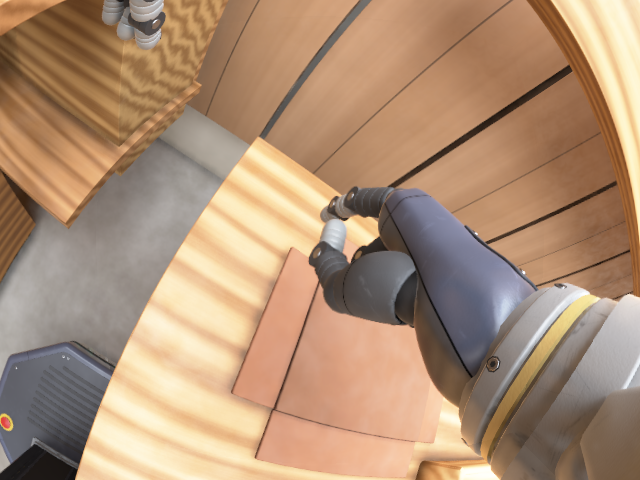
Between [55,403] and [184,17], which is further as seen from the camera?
[55,403]

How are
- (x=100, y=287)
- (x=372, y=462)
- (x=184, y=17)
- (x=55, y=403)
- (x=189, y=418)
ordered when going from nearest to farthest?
(x=189, y=418), (x=372, y=462), (x=184, y=17), (x=55, y=403), (x=100, y=287)

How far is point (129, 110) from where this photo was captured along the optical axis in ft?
1.339

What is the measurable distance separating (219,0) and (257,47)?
0.736 feet

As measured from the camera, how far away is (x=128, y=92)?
365 mm

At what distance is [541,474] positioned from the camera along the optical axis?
29mm

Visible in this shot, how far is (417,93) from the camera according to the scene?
0.608 meters

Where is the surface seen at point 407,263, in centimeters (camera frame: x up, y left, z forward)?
(-0.8, -3.1, 9.8)

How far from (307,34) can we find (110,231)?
93.0 cm

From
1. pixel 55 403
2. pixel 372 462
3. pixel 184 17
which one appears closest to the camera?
pixel 372 462

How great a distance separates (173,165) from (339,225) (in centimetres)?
116.4

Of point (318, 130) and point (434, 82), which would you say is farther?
point (318, 130)

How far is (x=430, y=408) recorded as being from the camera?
369 millimetres

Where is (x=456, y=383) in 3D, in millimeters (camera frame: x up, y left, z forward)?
(-40, -38, 66)

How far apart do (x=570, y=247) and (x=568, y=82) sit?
656mm

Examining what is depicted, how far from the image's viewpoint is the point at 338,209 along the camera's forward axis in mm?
196

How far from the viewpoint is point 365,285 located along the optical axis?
0.344 feet

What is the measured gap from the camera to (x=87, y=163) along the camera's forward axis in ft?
1.340

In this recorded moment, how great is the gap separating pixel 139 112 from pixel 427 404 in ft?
2.422

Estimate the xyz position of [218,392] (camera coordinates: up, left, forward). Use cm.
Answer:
(-14.9, 9.9, 23.9)

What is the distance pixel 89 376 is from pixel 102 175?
1.666 feet

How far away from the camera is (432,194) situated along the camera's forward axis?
850 millimetres

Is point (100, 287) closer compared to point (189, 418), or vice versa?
point (189, 418)
